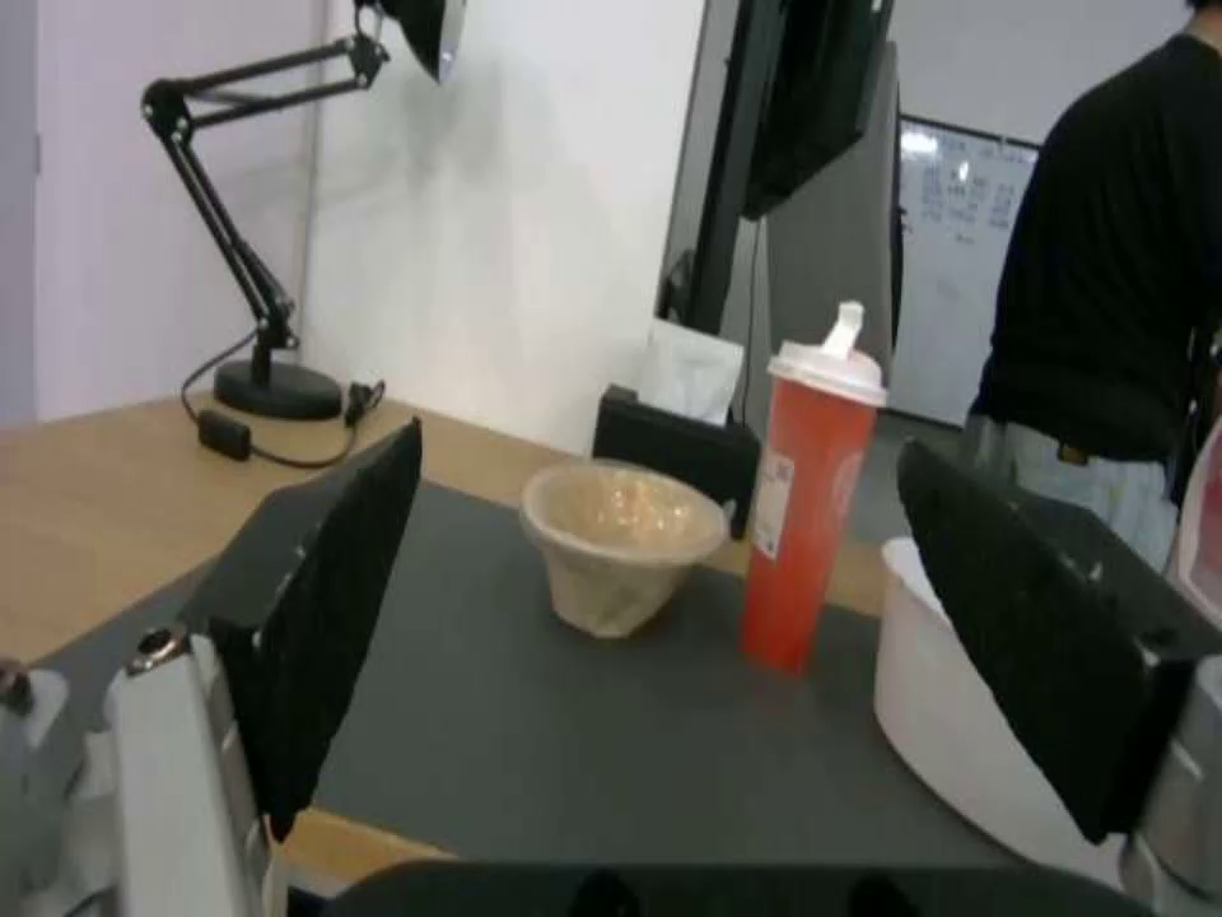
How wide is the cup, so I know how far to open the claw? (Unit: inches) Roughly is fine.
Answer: Looks like 3 in.
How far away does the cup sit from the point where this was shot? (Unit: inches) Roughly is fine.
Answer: Around 17 in.
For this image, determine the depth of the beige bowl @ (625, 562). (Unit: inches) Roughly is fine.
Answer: The depth is 16 in.
